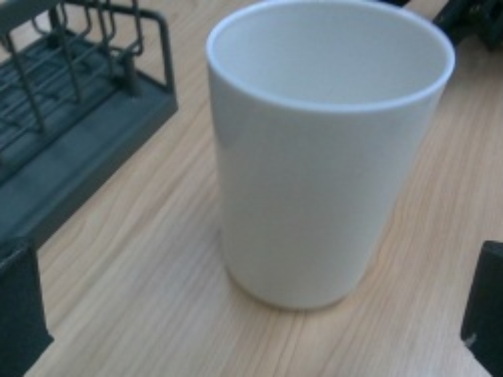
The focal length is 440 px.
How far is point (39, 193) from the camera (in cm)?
22.0
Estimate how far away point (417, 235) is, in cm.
21.3
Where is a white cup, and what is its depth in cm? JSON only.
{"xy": [331, 69], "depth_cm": 16.6}
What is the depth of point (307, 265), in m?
0.162
